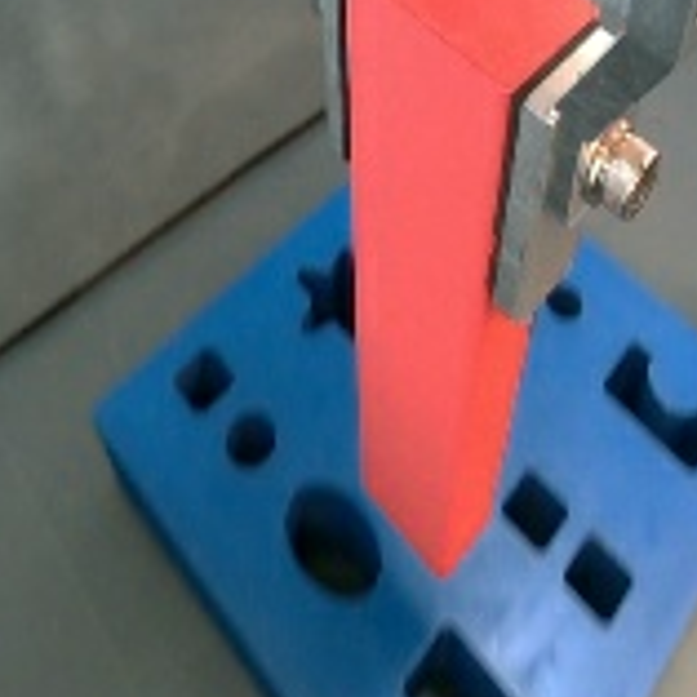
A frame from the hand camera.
Between the red bar at column 446, row 250 and the spot at column 588, row 352, the one that lies farther from the camera is the spot at column 588, row 352.
Between the spot at column 668, row 503 and the spot at column 82, row 410, the one that lies farther from the camera is the spot at column 82, row 410.
Between the spot at column 432, row 144 and the spot at column 392, row 273, the one that lies farther from the camera is the spot at column 392, row 273.
The camera is separated from the spot at column 503, row 561 by 27.9 centimeters.
The distance from the camera to the spot at column 557, row 561 comes out to 27.9 centimeters.
The distance from the spot at column 668, row 503 to the red bar at column 446, row 250 is 20.0 centimeters.
